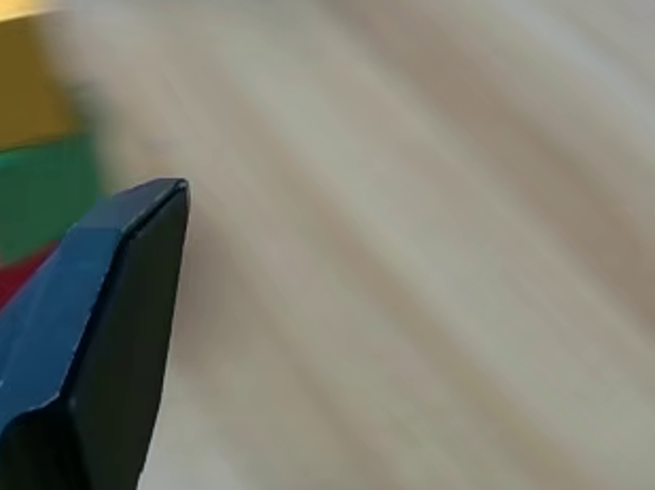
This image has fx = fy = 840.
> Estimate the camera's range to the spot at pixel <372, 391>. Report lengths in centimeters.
26.3 cm
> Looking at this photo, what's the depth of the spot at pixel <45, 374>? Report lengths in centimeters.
8.3 cm
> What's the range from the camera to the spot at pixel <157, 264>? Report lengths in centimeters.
11.3 cm
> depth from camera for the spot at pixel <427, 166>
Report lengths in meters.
0.320 m
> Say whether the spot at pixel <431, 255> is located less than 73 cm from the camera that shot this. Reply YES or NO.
YES
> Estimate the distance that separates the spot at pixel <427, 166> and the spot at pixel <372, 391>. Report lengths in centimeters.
9.7 cm
